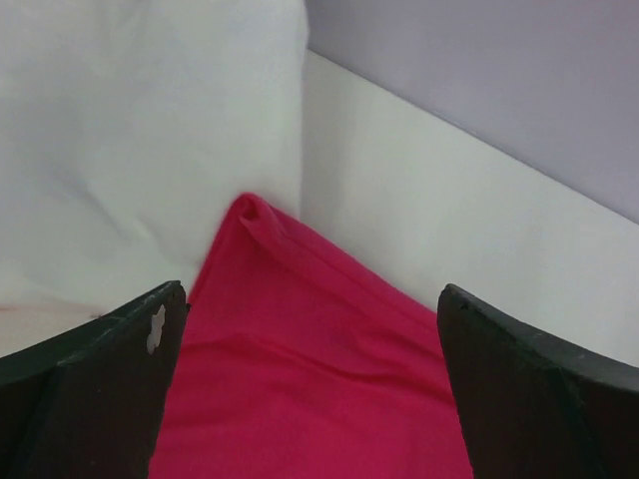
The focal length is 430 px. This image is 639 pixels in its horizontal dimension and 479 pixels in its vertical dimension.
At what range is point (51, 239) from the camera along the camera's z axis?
0.690 feet

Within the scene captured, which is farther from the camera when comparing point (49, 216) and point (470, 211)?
point (470, 211)

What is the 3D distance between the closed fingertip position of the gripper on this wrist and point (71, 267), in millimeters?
133

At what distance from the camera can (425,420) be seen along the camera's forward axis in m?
0.33

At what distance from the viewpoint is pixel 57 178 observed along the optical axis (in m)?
0.22

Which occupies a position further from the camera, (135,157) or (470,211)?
(470,211)

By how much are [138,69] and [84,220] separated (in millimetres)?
94

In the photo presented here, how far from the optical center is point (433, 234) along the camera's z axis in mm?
359

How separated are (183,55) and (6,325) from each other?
0.712ft

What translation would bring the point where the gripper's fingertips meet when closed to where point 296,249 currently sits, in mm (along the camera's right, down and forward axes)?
(-13, -12, 166)

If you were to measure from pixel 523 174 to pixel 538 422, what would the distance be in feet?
1.13

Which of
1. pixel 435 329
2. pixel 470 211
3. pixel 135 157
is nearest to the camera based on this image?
pixel 135 157

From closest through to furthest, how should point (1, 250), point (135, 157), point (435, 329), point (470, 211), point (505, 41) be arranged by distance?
point (1, 250) → point (135, 157) → point (505, 41) → point (435, 329) → point (470, 211)

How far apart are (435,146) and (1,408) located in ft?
1.18

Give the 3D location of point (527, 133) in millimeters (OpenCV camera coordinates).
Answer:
(169, -87, 354)

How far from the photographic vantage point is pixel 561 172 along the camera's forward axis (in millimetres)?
380

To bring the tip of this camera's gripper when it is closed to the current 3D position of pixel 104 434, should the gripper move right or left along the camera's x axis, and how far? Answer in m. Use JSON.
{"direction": "left", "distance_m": 0.043}

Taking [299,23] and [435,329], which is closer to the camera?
[299,23]

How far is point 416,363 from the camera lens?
329 mm

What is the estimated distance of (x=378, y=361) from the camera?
0.33 metres

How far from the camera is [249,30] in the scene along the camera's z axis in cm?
24.3

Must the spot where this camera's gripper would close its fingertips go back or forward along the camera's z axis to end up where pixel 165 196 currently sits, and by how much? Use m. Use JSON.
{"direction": "forward", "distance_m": 0.077}

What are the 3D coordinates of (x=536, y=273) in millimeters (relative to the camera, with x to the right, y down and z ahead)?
(185, 29, 371)

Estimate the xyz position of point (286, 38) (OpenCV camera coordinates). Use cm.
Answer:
(-1.9, -11.5, 24.6)

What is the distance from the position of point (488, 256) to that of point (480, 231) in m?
0.02

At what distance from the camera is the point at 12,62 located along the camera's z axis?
23.4 centimetres
